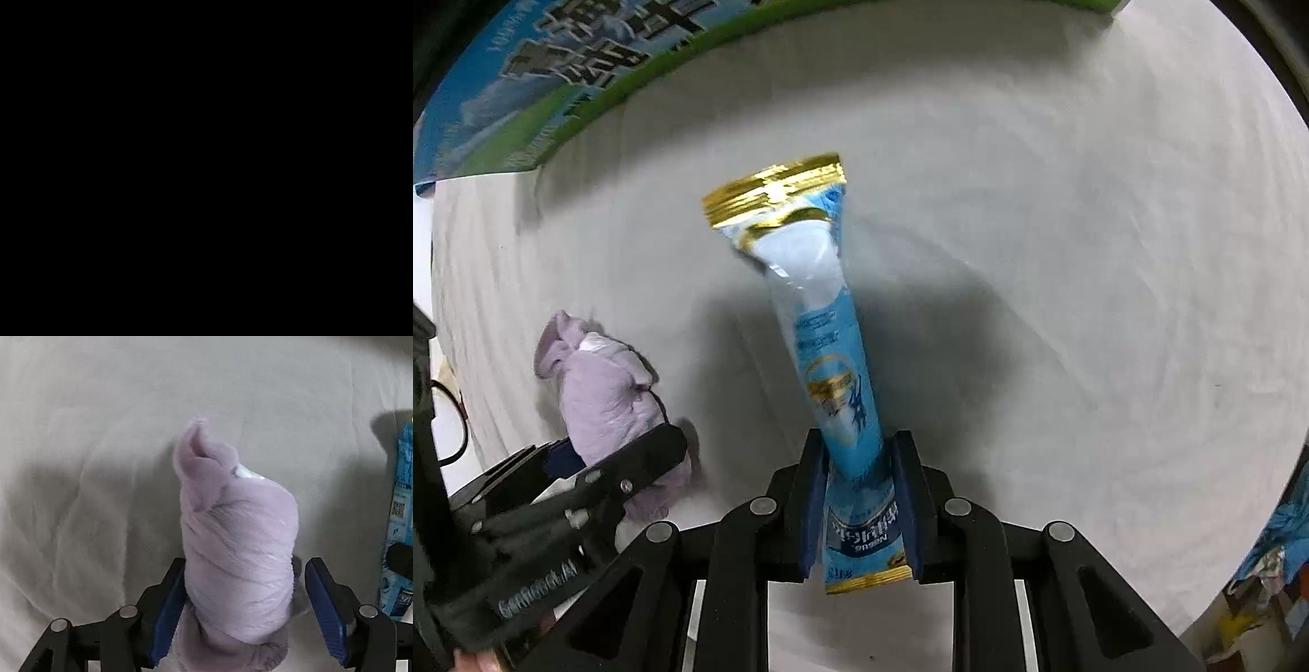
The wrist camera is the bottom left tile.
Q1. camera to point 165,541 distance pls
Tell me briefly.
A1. The camera is separated from point 165,541 by 9.2 cm.

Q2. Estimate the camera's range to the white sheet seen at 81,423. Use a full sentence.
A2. Measured from the camera, the white sheet seen at 81,423 is 8.1 cm away.

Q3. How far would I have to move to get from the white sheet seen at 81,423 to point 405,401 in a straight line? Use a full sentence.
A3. Point 405,401 lies at a distance from the white sheet seen at 81,423 of about 14.0 cm.

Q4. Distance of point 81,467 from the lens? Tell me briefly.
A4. Point 81,467 has a depth from the camera of 8.5 cm.

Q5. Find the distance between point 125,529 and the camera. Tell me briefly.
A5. The image puts point 125,529 at a depth of 9.1 cm.

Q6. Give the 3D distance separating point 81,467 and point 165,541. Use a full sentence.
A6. The direct distance between point 81,467 and point 165,541 works out to 4.2 cm.

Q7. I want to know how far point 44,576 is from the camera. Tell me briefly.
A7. From the lens, point 44,576 is about 9.3 cm away.

